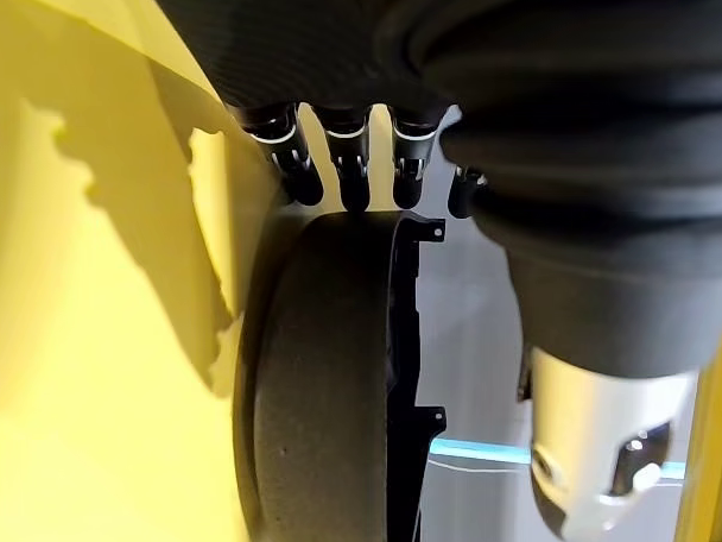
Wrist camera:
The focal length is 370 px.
For this image, determine the depth of the surface at column 23, row 449. No need to be exact.
Roughly 3 inches.
How far does the camera sit from the surface at column 628, row 287? No need to be exact.
Roughly 2 inches from the viewpoint.
Tell me how far into the scene the surface at column 169, row 153 sits, measured from the camera. No need to be exact.
Its depth is about 4 inches.
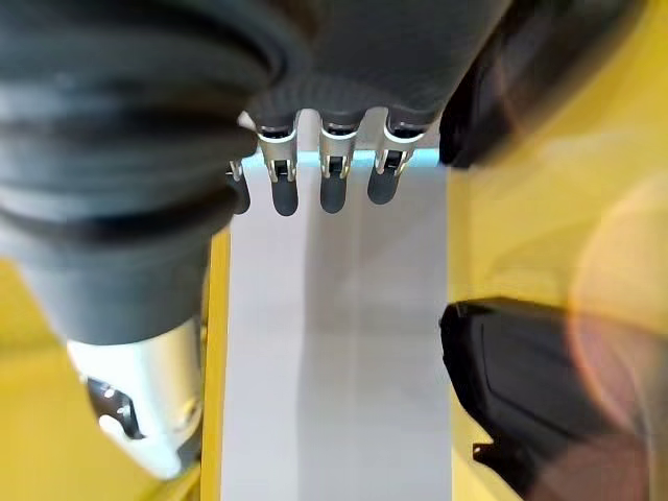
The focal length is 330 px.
For this image, determine the depth of the surface at column 312, row 76. No need to be exact.
Roughly 3 inches.
How far does the camera sit from the surface at column 522, row 302? No need to be exact.
Roughly 8 inches from the viewpoint.
Tell me how far into the scene the surface at column 614, row 200 sits, measured from the camera. No need to be exact.
Its depth is about 7 inches.
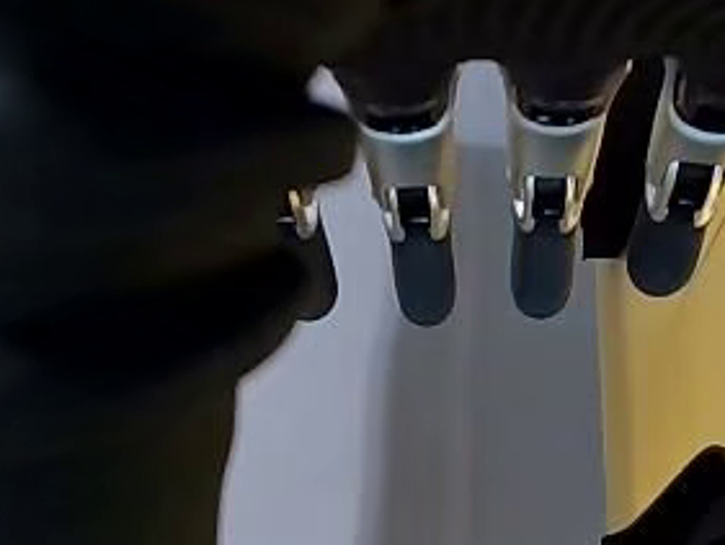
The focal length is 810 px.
How far does the camera sit from the surface at column 556, row 29? No need to be exact.
Roughly 3 inches from the viewpoint.
Tell me how far into the scene the surface at column 212, row 481 sits, measured from the camera. No need to be exact.
Its depth is about 3 inches.
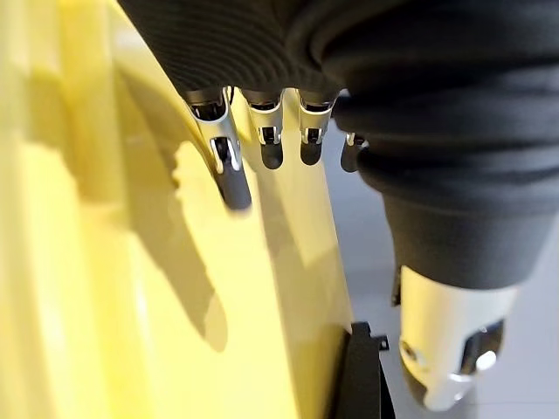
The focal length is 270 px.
How far does the camera sit from the surface at column 277, row 99? No need to be exact.
Roughly 5 inches from the viewpoint.
Tell me how far into the scene the surface at column 202, row 396 sits, measured from the camera. No need to be exact.
Its depth is about 5 inches.
